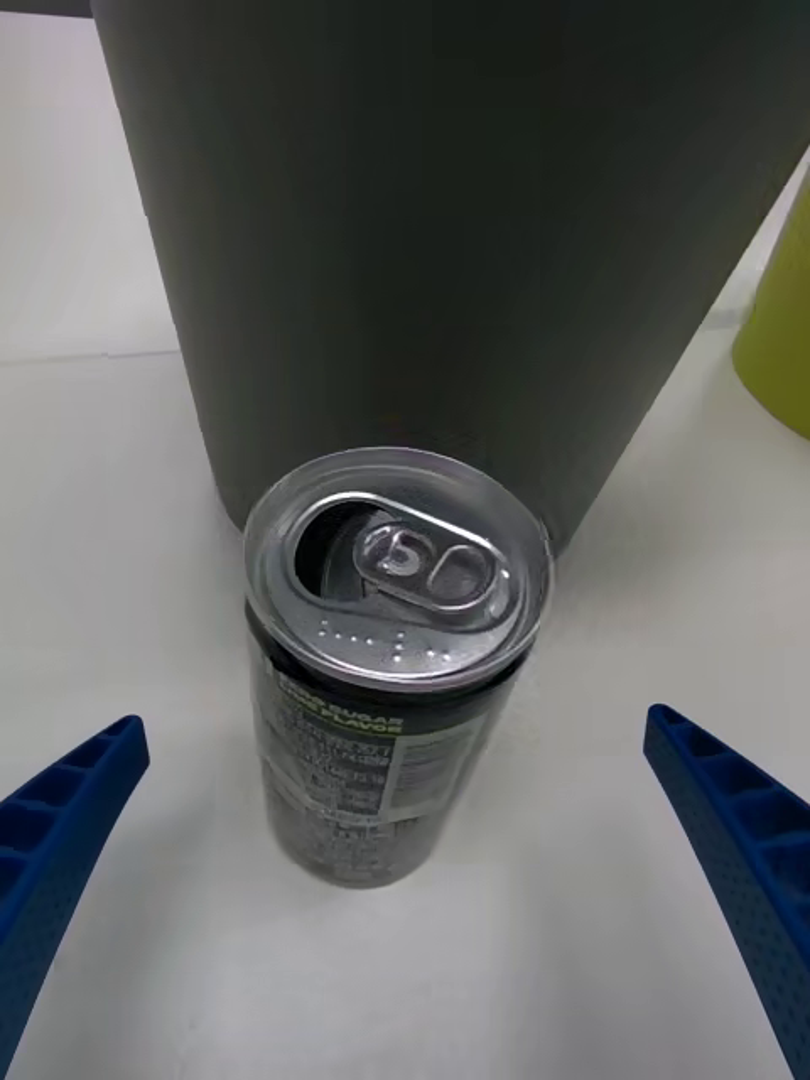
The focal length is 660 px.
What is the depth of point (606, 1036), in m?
0.155
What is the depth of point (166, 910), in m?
0.164
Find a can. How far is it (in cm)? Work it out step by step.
Location: (383, 628)
Opposite edges: (246, 600), (495, 718)
Size in pixels = √((495 - 246)² + (718 - 600)²) = 276 px
Real size ≈ 4.7 cm
Depth = focal length · real size / size in pixels = 660 · 4.7 / 276 = 11.2 cm
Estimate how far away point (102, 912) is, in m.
0.162
